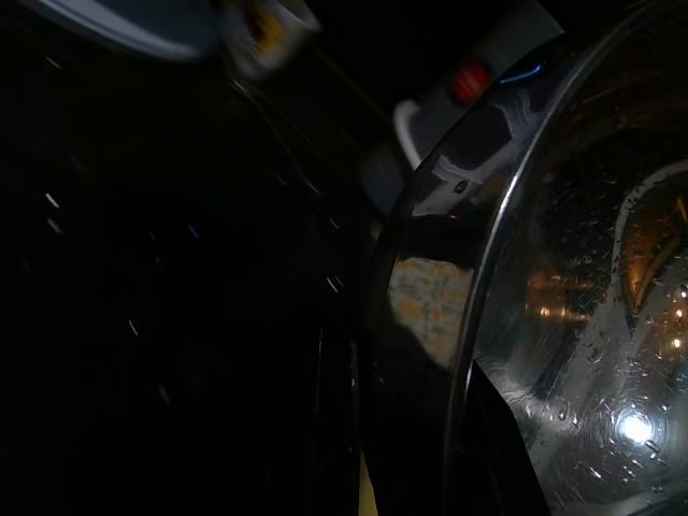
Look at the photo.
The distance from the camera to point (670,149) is 5 in.
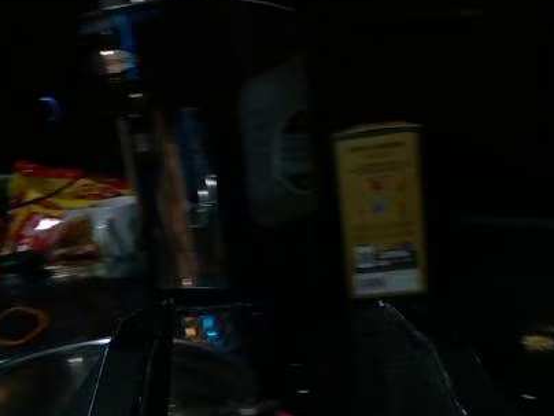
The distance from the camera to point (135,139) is 15 in.
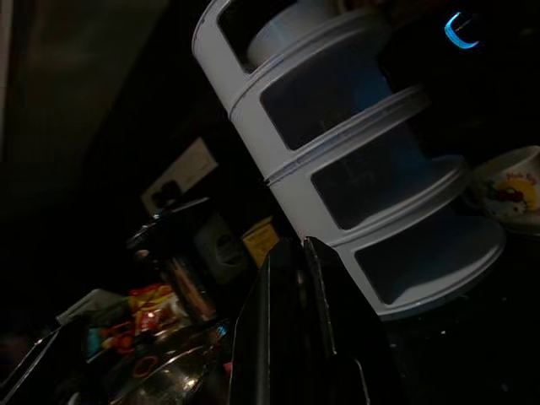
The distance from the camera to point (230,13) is 16 in.
